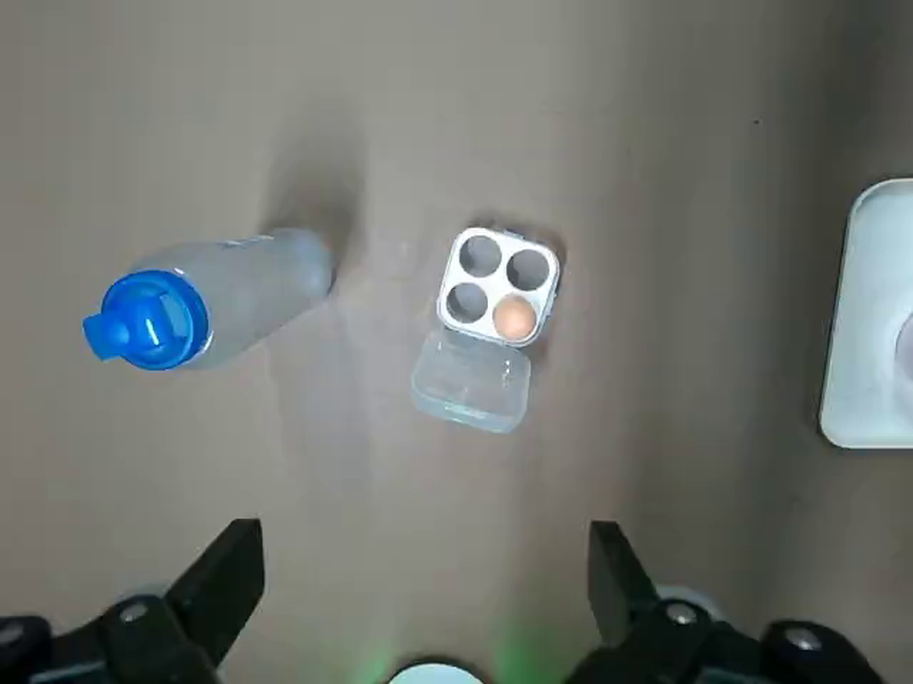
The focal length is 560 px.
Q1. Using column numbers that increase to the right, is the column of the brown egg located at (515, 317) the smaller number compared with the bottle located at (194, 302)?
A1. No.

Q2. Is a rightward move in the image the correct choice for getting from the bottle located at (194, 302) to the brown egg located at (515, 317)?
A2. Yes.

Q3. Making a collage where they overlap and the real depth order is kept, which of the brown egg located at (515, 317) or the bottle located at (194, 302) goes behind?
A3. The brown egg.

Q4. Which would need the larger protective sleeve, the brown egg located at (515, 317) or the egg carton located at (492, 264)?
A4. The egg carton.

